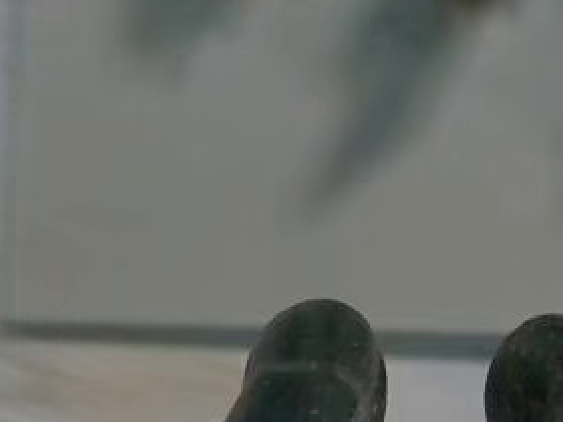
### Now find how far the surface at (342, 410) is from the surface at (25, 310).
About 17.5 cm.

### So how far away from us is the surface at (483, 218) in this picture?
About 24.1 cm.

### distance from the surface at (214, 41) to the surface at (483, 218)?
About 9.4 cm.

### In this photo, does the surface at (214, 41) lie less than 46 cm from the point the shot was taken from?
Yes.

### From the camera, how far is the surface at (316, 31)?
About 21.4 cm.

